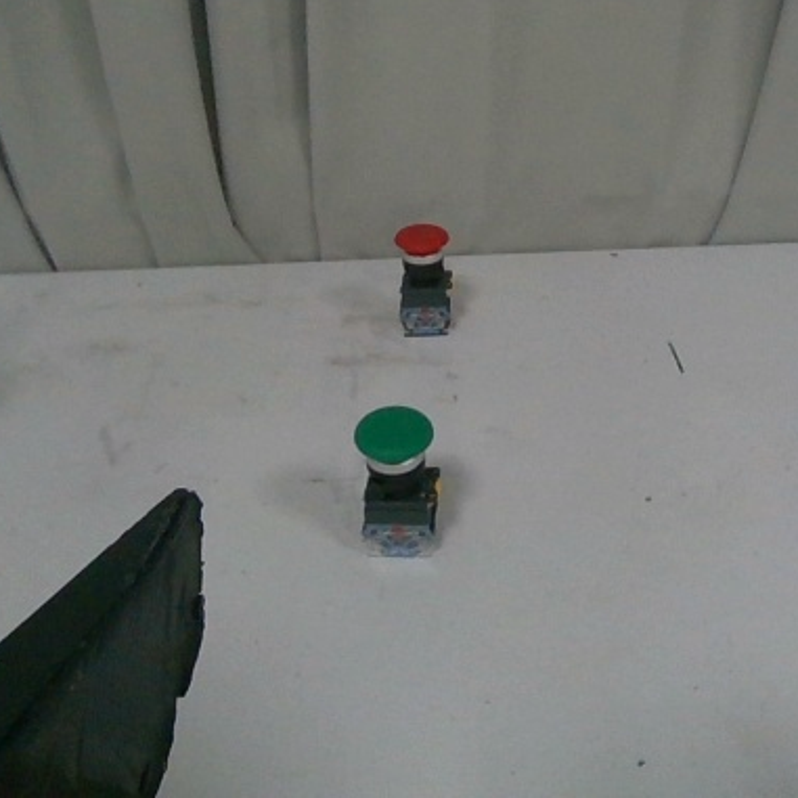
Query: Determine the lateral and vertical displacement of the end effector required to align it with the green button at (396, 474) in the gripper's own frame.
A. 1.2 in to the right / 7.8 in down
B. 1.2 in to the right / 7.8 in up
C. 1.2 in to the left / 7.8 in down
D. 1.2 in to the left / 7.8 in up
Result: C. 1.2 in to the left / 7.8 in down
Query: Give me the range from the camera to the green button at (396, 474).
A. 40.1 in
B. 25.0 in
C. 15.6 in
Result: C. 15.6 in
